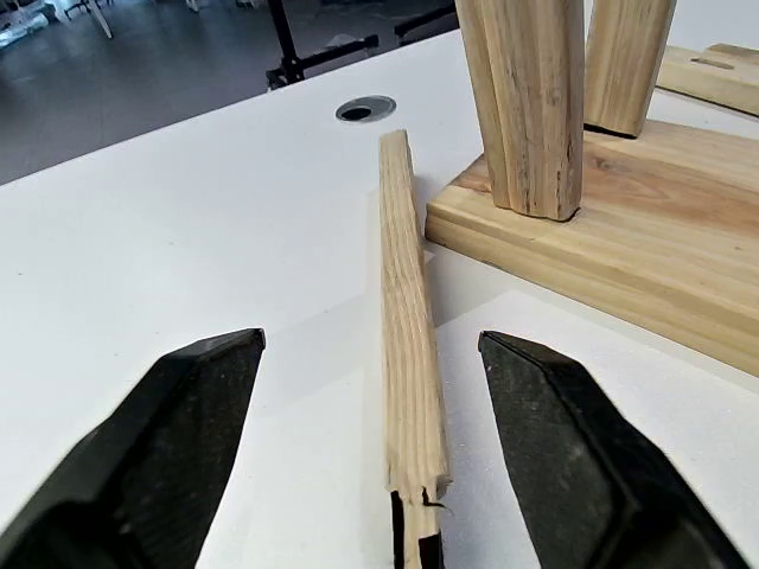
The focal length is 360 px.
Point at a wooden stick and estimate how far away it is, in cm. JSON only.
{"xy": [415, 433], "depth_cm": 11.1}
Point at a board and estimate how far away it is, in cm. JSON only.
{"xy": [657, 249], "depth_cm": 15.5}
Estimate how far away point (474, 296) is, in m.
0.187
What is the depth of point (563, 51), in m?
0.121
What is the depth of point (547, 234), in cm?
17.0
